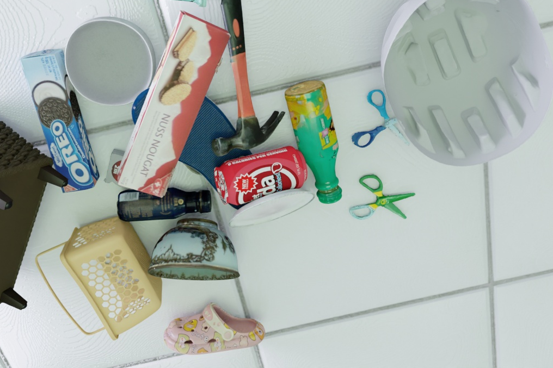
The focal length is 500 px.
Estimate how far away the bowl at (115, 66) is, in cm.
76.9
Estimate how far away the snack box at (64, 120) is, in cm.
80.6
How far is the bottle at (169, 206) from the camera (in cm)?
87.2
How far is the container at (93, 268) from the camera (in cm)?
88.1
